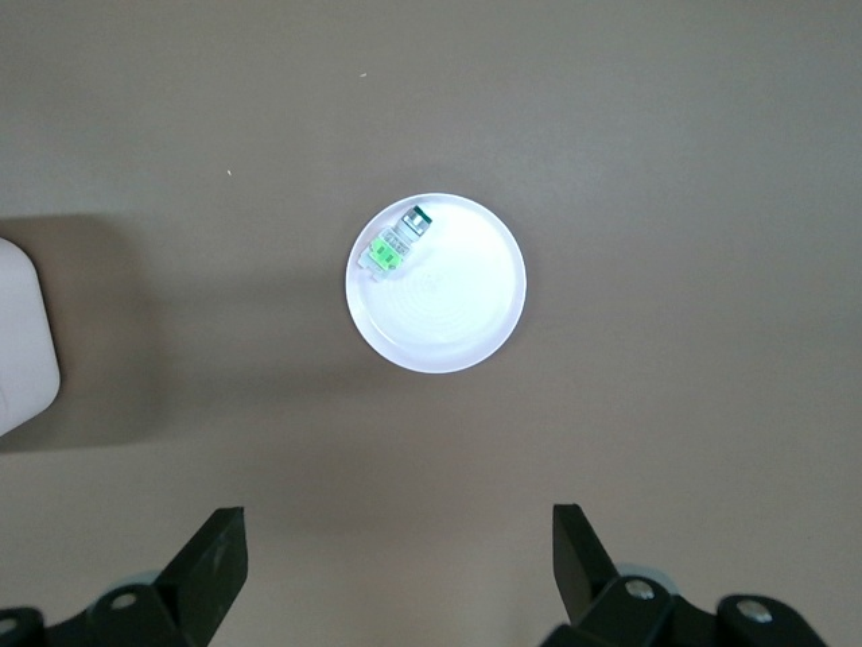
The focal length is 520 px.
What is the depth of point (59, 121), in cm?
52.3
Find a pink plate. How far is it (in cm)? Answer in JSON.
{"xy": [458, 317], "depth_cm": 55.5}
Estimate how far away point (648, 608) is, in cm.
9.8
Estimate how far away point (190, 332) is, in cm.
56.3
